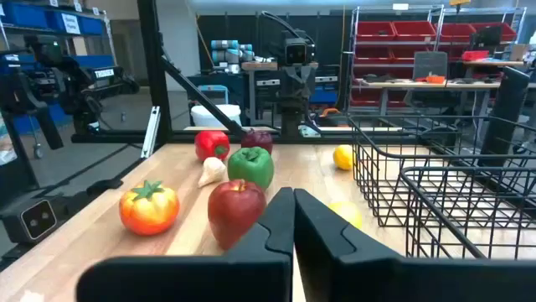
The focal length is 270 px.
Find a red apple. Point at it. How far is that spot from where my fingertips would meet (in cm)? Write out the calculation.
Where the fingertips would meet: pixel (295, 199), depth ≈ 10.9 cm
Red apple: pixel (237, 200), depth ≈ 32.3 cm
Forward = object depth - fingertip depth = 32.3 - 10.9 = 21.4 cm
Right of the fingertips ≈ -4.9 cm
Down from the fingertips ≈ 3.7 cm
Total distance = √(forward² + right² + down²) = √(21.4² + (-4.9)² + 3.7²) = 22.3 cm
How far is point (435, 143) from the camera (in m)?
0.700
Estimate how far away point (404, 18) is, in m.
3.900
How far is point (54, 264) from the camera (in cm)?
33.1
